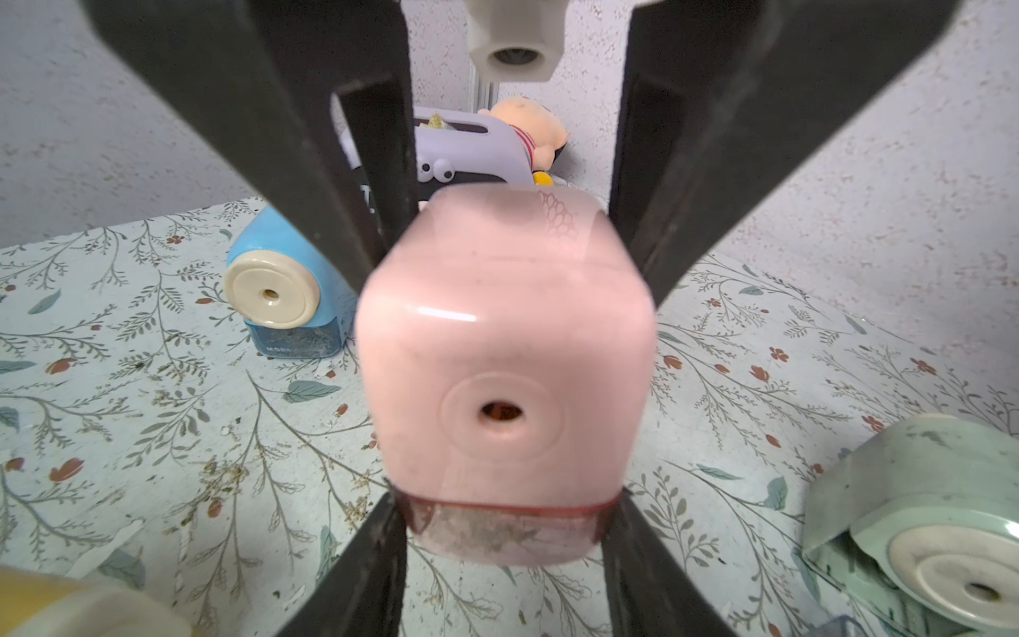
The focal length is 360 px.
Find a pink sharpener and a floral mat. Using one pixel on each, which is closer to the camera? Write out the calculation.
Pink sharpener: at (505, 359), depth ≈ 5.5 cm
Floral mat: at (139, 386), depth ≈ 22.1 cm
Compare the depths: 5.5 < 22.1
Closer to the camera: pink sharpener
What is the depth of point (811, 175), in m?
0.404
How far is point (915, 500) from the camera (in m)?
0.147
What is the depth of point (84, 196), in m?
0.362
